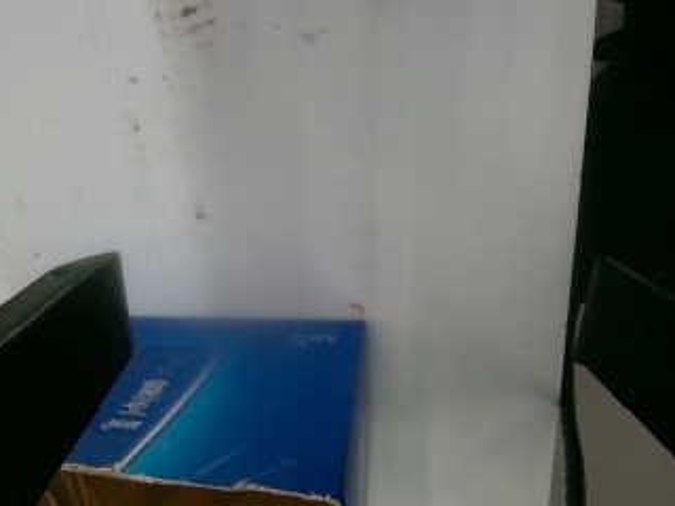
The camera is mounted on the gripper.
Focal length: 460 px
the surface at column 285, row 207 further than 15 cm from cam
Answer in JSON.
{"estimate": true}
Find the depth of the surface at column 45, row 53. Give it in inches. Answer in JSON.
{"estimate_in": 12.0}
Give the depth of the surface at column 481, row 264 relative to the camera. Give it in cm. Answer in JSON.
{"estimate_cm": 32.1}
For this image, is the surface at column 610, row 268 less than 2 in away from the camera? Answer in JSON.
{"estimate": false}
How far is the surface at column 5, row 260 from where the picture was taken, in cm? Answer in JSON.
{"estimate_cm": 37.0}
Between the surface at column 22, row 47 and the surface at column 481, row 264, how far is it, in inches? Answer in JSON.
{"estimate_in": 14.0}
